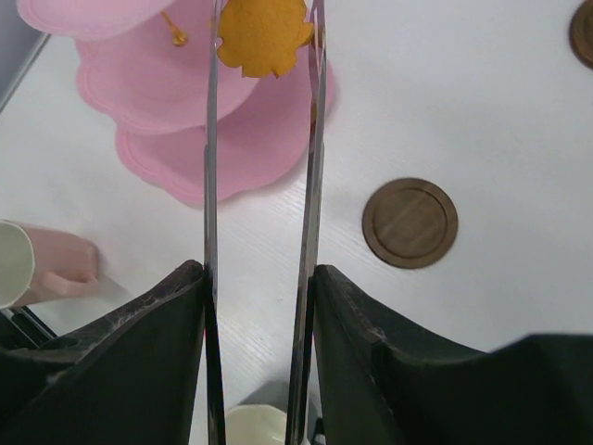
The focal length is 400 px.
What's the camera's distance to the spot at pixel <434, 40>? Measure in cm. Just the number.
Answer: 42.5
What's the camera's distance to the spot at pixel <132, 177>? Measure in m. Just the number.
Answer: 0.459
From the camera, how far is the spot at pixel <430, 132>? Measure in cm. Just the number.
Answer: 41.3
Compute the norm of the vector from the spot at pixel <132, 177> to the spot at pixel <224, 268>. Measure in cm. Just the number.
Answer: 15.9
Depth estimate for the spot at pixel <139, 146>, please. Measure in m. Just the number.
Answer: 0.450
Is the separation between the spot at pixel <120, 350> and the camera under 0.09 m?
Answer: Yes
